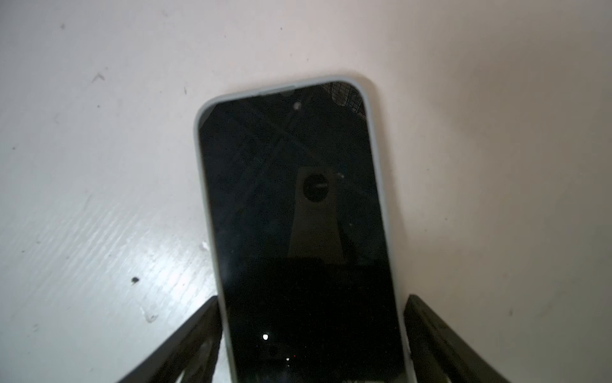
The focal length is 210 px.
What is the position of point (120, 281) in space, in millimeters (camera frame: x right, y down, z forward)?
(-89, 41, 99)

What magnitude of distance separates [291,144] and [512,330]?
0.131m

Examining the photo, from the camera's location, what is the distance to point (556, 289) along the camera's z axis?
10.1 cm

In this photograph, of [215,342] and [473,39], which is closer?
[215,342]

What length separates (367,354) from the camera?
0.091 meters

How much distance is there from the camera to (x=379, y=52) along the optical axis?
10.2cm

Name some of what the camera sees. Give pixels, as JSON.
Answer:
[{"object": "phone", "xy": [291, 199]}]

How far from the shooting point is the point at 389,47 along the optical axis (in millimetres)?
102

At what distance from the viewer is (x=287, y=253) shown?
93 mm

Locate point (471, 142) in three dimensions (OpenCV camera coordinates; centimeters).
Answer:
(7.5, -2.0, 10.2)

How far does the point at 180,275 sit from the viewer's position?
99 millimetres

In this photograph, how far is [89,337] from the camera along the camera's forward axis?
0.321 ft

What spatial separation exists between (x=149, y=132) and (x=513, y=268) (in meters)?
0.181

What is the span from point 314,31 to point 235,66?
0.040m

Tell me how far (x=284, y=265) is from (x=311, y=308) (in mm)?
20

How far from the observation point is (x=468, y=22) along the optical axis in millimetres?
103
